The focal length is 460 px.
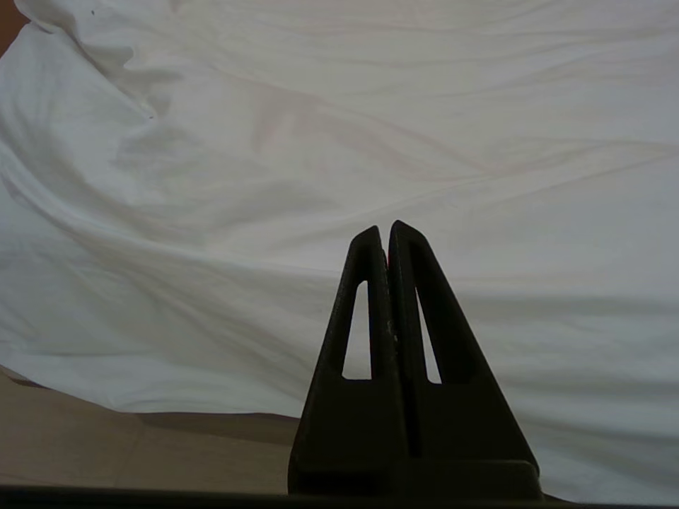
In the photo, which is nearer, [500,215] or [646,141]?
[500,215]

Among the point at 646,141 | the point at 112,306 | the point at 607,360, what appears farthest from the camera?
the point at 112,306

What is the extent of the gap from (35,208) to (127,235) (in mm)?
138

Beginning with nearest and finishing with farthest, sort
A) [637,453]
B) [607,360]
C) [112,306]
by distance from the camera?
1. [607,360]
2. [637,453]
3. [112,306]

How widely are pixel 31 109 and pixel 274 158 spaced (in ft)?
0.843

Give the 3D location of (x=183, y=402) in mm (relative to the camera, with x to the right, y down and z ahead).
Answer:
(-191, 183, 563)

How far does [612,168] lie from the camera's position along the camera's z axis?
34.2cm

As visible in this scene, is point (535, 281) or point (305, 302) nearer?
point (535, 281)

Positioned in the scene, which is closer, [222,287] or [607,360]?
[607,360]

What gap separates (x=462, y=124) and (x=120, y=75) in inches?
12.66

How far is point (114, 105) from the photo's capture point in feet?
1.378

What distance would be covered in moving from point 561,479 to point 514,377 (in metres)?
0.084

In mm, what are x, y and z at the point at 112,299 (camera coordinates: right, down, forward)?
(-251, 50, 509)

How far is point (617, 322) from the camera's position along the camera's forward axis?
298 mm

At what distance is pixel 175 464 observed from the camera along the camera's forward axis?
809 millimetres

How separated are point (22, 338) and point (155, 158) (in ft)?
1.262

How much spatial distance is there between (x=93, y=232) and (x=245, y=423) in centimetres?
54.7

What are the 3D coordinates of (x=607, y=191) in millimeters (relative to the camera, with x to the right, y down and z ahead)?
(196, -46, 330)

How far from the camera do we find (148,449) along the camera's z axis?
0.831 m

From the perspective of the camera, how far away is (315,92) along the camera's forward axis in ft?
1.518

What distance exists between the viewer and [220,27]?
1.656 ft

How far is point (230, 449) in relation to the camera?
0.818m

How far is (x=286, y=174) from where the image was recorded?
36.7 centimetres
